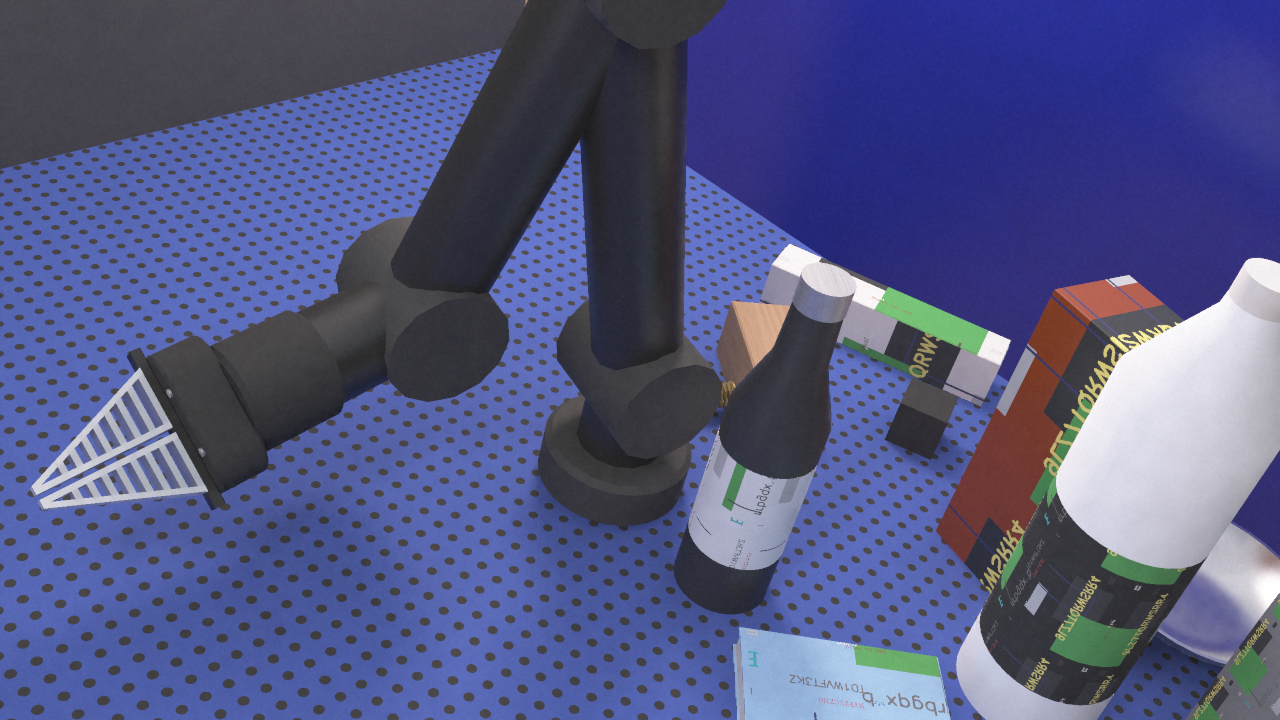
The distance of the spot at (1013, 597) from the box near (903, 331) is about 317 mm.
The distance of the bottle near (765, 453) from the spot at (994, 550) is about 220 mm.
The distance of the spot at (181, 335) from the cube near (921, 418) is about 516 mm.
The distance of the spot at (513, 327) from the spot at (1016, 210) is about 625 mm.
The distance of the spot at (360, 263) from the spot at (1172, 643) is about 551 mm.
Seen from the camera, the bottle near (765, 453) lies at a depth of 747 mm.
The cube near (921, 418) is at a depth of 971 mm.
